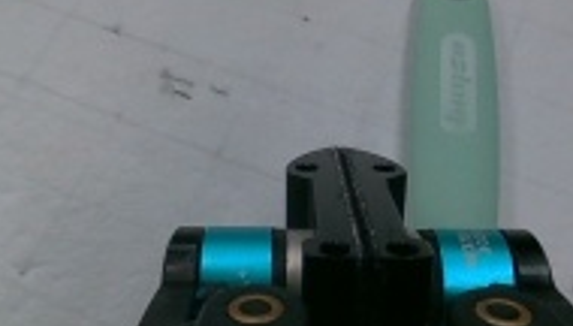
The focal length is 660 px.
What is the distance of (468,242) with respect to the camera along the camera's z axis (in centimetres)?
7.9

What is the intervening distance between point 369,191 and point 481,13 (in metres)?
0.080

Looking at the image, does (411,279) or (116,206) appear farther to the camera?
(116,206)

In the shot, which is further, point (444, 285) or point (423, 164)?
point (423, 164)

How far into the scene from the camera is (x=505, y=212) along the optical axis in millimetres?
128

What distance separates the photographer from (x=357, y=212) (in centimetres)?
8.4

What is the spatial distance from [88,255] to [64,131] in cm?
2.8

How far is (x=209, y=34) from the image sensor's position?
14.8 cm

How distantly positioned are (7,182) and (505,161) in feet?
0.329

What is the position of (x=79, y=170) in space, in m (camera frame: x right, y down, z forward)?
(-0.042, 0.002, 0.131)

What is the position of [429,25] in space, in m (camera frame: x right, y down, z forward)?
(0.032, -0.031, 0.148)

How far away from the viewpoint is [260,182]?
130 mm

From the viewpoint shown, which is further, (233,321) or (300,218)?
(300,218)

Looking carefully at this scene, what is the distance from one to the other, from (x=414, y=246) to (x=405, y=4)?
0.298 feet

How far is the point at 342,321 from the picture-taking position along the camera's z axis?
0.075 m

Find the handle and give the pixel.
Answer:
(453, 98)

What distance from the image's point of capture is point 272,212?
0.127m

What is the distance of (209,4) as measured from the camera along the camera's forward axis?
152mm
